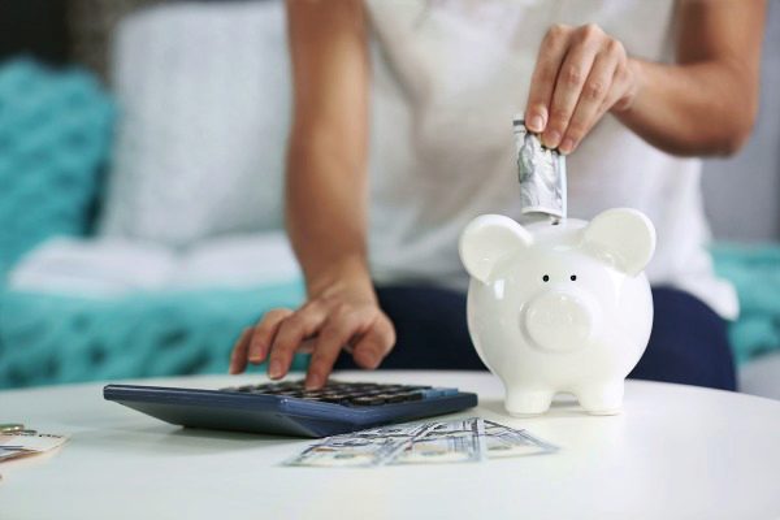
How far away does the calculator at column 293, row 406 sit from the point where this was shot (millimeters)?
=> 1026 mm
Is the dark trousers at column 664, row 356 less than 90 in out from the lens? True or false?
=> true
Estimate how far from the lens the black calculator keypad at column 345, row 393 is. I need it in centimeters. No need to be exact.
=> 116 cm
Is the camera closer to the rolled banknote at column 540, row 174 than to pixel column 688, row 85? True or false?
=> true
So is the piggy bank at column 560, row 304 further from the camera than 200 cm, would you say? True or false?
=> false
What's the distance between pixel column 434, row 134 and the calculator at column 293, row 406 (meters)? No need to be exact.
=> 0.69 m
